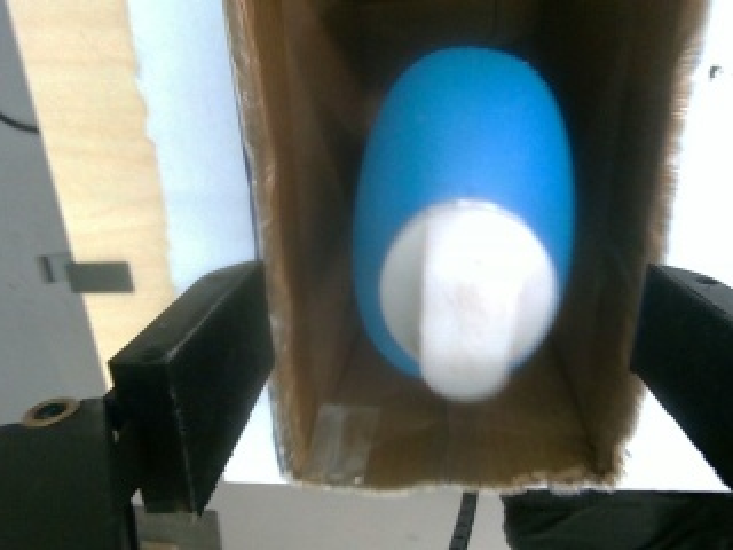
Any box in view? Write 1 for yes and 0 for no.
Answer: 1
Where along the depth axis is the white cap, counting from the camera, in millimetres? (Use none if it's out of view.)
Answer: 110
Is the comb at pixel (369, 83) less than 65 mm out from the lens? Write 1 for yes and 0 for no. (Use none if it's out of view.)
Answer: none
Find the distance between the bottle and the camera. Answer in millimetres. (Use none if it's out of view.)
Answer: 114
